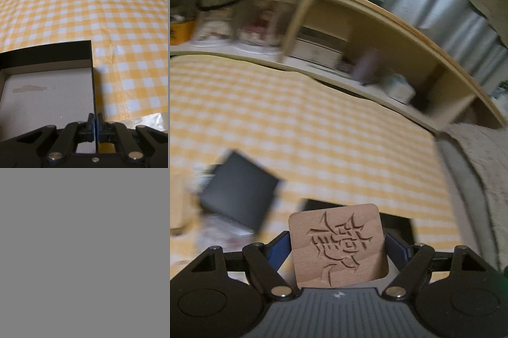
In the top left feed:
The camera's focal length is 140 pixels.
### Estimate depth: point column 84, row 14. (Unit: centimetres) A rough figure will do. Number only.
32

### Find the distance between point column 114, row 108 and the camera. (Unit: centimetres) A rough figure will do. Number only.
22

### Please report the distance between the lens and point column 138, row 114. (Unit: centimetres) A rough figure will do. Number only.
21

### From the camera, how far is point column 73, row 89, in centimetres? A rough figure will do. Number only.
24

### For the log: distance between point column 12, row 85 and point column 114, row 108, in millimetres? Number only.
201

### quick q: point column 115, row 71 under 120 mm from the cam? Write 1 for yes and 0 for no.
0

